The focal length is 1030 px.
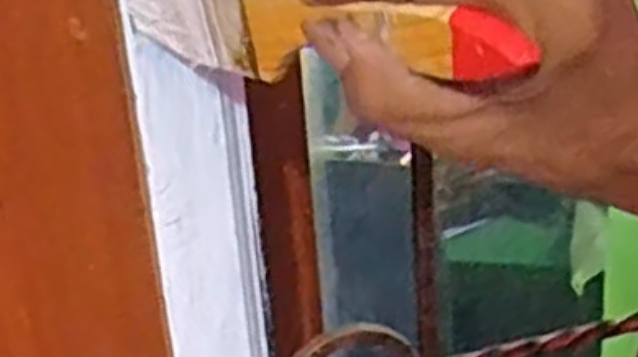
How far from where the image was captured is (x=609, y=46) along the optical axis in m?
0.29

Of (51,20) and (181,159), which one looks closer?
(51,20)

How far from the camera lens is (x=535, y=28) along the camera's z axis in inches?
10.94

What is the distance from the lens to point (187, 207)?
43.6cm

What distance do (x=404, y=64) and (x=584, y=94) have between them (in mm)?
52

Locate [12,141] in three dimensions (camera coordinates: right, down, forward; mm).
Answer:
(-119, -14, 394)

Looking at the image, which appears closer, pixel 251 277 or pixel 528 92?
pixel 528 92

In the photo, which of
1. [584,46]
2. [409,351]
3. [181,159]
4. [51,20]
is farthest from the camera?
[409,351]

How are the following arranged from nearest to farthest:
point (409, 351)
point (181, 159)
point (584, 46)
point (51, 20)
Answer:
point (584, 46) → point (51, 20) → point (181, 159) → point (409, 351)

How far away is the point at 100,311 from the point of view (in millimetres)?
439

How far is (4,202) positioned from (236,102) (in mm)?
103

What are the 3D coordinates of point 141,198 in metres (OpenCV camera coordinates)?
(-0.074, 0.008, 0.426)

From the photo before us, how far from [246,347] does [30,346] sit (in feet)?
0.32

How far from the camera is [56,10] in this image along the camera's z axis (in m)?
0.38

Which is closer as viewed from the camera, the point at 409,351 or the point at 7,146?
the point at 7,146

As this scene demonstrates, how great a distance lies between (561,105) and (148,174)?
7.55 inches

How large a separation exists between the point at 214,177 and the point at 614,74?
0.634 feet

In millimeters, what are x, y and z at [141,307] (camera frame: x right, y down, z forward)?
(-77, 56, 446)

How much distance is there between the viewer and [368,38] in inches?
11.97

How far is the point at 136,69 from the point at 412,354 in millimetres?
217

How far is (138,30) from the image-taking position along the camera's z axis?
0.40 metres

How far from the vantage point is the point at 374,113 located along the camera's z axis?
0.995 ft

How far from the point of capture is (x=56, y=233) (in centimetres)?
41.8
